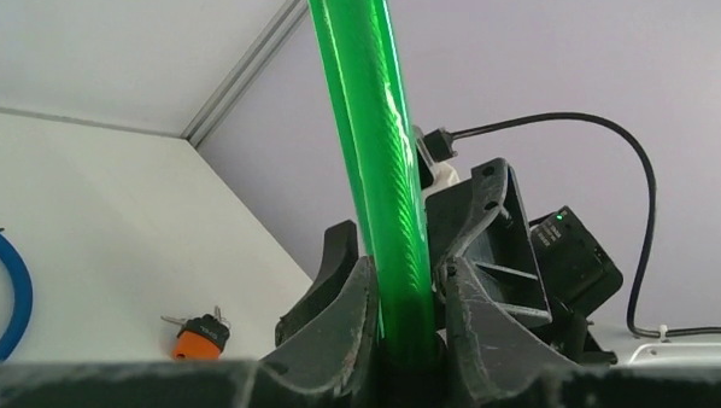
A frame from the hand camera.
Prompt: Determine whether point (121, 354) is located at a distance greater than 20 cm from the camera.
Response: Yes

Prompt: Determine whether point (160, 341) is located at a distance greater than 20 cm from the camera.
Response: Yes

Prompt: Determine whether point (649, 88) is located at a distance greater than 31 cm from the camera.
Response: Yes

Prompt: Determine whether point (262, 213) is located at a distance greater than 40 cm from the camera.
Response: Yes

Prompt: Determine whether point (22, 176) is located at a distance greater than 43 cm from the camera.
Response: Yes

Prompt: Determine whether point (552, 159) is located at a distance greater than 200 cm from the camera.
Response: No

